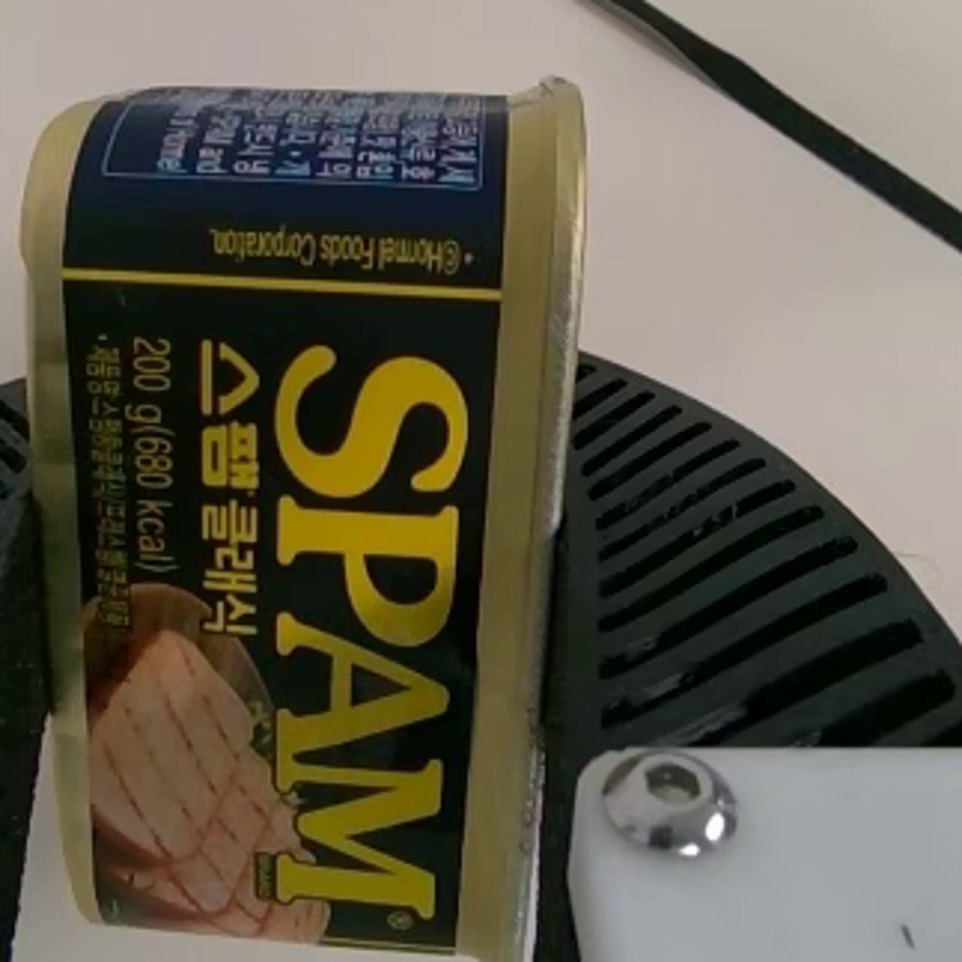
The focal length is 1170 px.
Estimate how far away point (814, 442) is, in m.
0.34
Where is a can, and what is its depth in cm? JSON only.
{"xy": [305, 299], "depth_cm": 9.8}
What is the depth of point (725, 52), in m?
0.47
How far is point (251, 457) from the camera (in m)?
0.10
